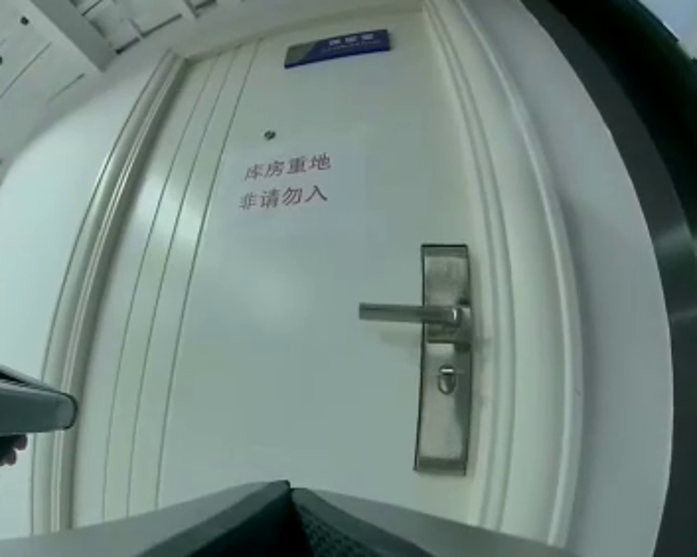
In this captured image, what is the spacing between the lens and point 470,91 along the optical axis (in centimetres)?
56.8

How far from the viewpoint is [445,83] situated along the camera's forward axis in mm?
641

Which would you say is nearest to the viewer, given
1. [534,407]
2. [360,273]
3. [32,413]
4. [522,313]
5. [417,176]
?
[32,413]

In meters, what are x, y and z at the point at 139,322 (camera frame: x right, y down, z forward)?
(-0.432, 0.079, 0.523)

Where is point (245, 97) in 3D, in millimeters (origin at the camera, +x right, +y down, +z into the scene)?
(-258, -505, 753)

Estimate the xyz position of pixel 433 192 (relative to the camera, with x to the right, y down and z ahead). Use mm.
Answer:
(148, -150, 529)

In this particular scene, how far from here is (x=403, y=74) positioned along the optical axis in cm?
67.9

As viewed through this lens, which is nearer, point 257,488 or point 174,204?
point 257,488

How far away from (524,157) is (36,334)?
3.832 ft

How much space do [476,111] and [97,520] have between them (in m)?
1.117

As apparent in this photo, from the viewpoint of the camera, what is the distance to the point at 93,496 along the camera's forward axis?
0.376m

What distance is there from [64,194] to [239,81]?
699 mm

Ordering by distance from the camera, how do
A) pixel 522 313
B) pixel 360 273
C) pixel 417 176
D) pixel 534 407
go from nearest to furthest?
pixel 534 407
pixel 522 313
pixel 360 273
pixel 417 176

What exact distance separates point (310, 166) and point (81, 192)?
29.55 inches

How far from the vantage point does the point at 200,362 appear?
0.467 meters

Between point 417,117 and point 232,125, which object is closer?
point 417,117

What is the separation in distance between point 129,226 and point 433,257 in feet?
2.326

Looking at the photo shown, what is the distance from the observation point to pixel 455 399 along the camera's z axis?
0.383 meters

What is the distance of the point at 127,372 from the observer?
482 millimetres

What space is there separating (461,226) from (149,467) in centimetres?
69.5

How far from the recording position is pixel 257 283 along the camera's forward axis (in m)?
0.513

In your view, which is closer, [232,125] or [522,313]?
[522,313]

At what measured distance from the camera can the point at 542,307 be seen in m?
0.378
